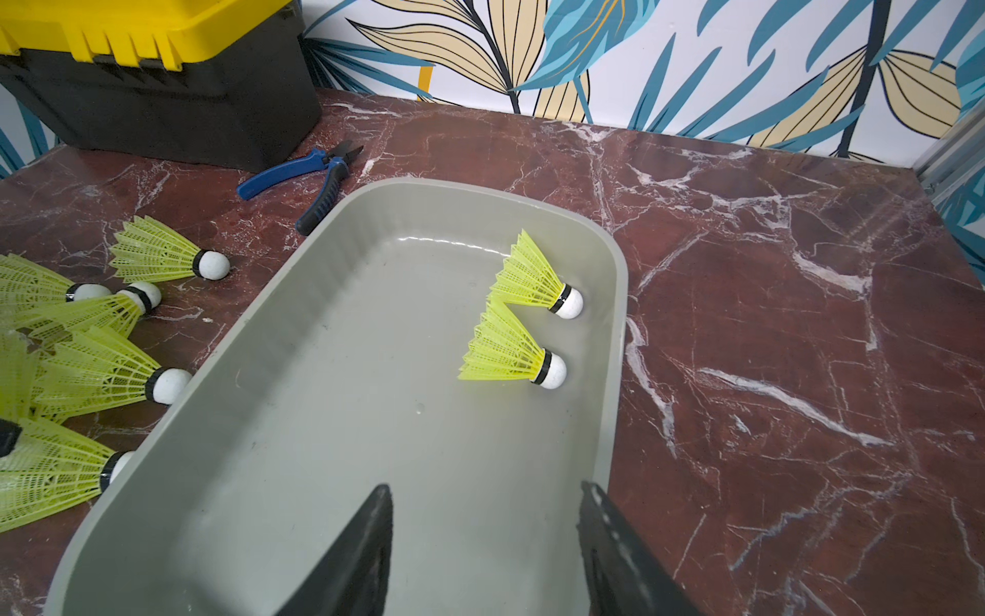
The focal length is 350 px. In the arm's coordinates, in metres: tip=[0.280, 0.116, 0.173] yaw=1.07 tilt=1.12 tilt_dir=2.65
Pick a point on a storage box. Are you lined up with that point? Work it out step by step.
Storage box: at (373, 399)
Where the gripper would land if lowered straight down: (489, 551)
Offset right in the picture ~ -0.092 m
Offset up in the picture ~ 0.093 m
Picture right, in the arm's axes = (cos(yaw), sin(yaw)) = (cos(1.07), sin(1.07)) = (0.480, 0.877)
Picture up, in the arm's axes = (-sin(yaw), cos(yaw)) = (-0.877, 0.480)
Move = offset right * picture right + offset up * picture up = -0.092 * (0.480, 0.877) + 0.093 * (-0.877, 0.480) = (-0.126, -0.036) m
New position = tip + move = (0.280, 0.116) + (-0.126, -0.036) = (0.154, 0.080) m
Length of the move = sqrt((-0.126)**2 + (-0.036)**2) = 0.131 m
Lined up (within 0.02 m)? 0.131 >= 0.02, so no
